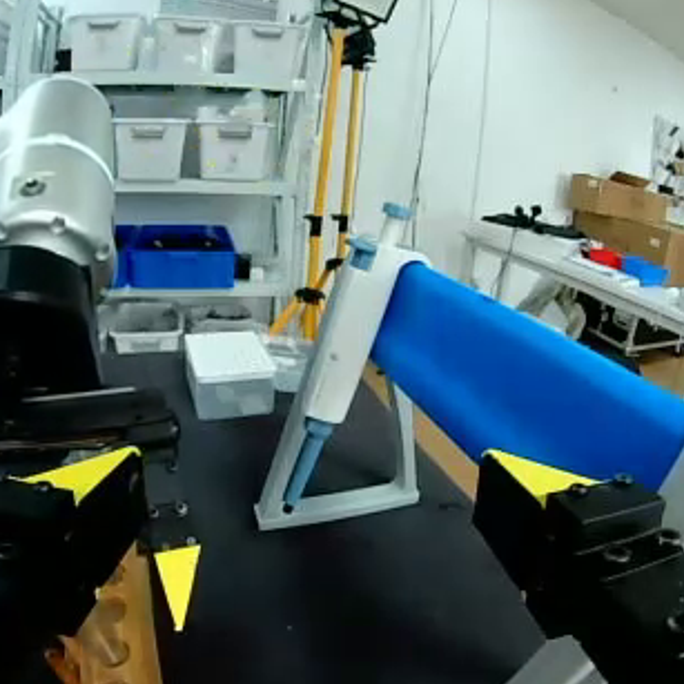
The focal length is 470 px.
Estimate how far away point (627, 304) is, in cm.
151.6
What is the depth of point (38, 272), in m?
0.155
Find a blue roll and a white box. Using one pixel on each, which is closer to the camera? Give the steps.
Blue roll: pixel (495, 377), depth ≈ 19.7 cm
White box: pixel (228, 362), depth ≈ 59.4 cm
Compare the depths: 19.7 < 59.4
Closer to the camera: blue roll
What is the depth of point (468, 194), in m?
2.751
